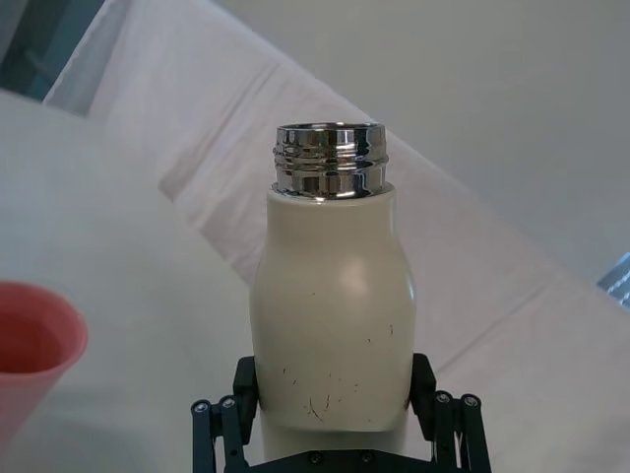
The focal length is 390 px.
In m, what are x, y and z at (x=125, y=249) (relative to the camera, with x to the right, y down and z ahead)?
(-0.232, 0.009, 0.464)

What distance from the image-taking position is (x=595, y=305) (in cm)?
45.8

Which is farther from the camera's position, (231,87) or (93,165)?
(231,87)

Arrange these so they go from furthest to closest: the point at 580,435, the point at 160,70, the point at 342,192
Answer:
the point at 160,70 → the point at 580,435 → the point at 342,192

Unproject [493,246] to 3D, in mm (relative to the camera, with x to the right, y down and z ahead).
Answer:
(228, 6, 503)

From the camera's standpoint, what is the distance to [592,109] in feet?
2.148

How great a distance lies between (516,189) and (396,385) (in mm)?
679

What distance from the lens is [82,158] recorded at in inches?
23.07

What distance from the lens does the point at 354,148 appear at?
124mm

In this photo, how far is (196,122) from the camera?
712mm

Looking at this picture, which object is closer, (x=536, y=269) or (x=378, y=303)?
(x=378, y=303)

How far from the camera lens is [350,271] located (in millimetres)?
131

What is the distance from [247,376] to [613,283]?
0.689 m

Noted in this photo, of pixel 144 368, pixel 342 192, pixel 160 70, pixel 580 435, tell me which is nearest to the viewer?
pixel 342 192

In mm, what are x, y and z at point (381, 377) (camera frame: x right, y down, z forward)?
(23, 50, 143)

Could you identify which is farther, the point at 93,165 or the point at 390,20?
the point at 390,20

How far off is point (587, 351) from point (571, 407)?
0.071 meters

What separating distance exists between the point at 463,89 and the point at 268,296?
0.736 meters

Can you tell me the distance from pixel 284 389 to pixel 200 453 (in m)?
0.036

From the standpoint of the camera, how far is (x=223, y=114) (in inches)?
27.11

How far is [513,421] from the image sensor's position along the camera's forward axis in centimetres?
48.5

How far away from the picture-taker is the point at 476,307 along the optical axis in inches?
19.97

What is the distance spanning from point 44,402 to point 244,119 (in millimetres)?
525
